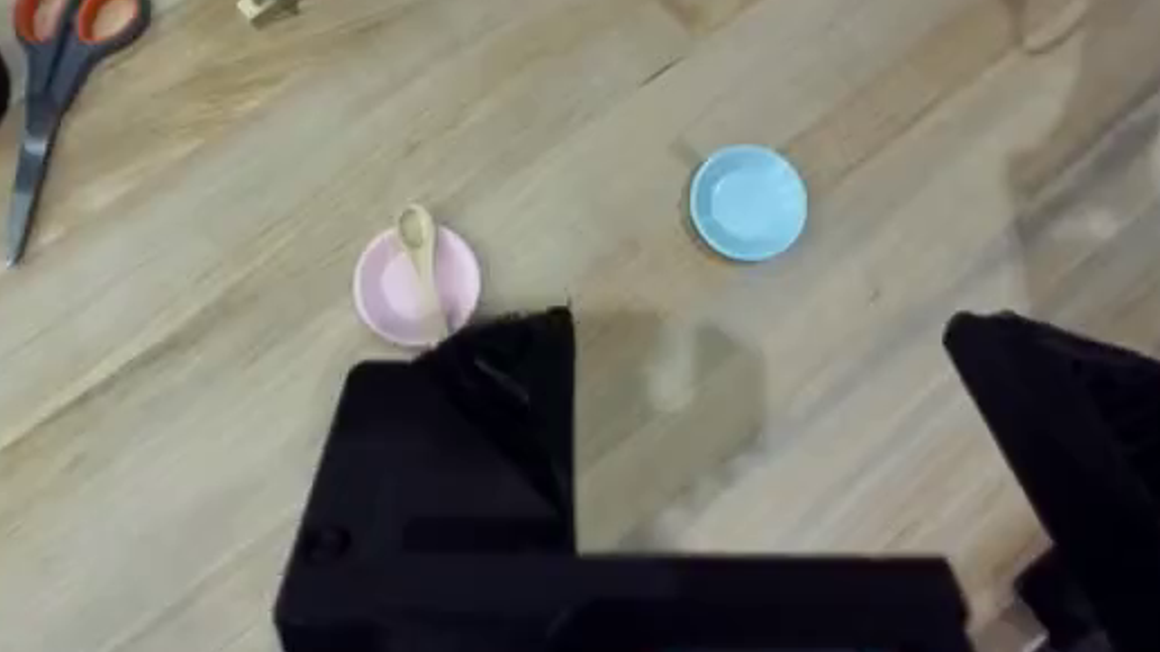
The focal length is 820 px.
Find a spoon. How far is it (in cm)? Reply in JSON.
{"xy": [414, 223], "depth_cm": 52.7}
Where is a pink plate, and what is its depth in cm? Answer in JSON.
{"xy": [385, 279], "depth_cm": 52.6}
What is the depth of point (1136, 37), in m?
0.60
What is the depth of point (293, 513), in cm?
50.4
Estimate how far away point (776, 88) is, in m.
0.57
